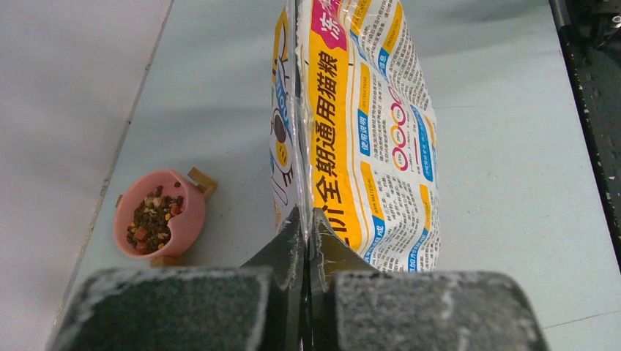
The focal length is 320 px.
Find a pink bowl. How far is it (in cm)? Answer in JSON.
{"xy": [186, 222], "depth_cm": 41.4}
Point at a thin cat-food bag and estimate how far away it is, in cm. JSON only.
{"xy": [357, 113], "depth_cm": 21.0}
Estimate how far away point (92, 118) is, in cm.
56.5
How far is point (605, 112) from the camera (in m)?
0.356
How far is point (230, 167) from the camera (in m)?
0.492
